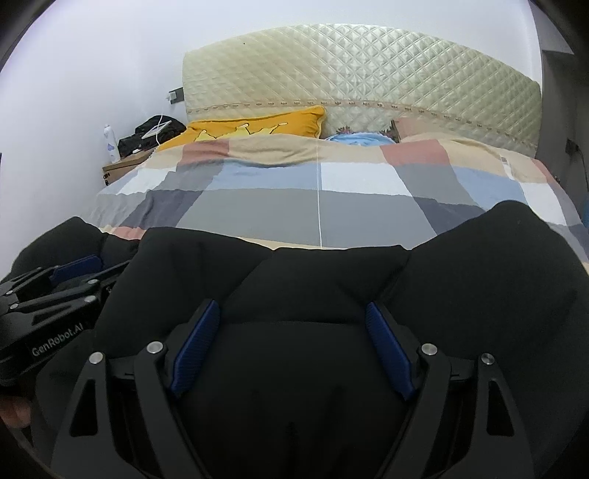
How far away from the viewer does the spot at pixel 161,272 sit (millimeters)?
109 millimeters
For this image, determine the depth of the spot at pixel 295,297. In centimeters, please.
11.3 centimeters
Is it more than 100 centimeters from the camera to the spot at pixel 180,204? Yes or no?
no
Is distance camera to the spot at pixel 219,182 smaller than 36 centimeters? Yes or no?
no
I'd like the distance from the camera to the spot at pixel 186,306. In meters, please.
0.106 meters
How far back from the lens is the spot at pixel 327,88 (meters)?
0.723 meters
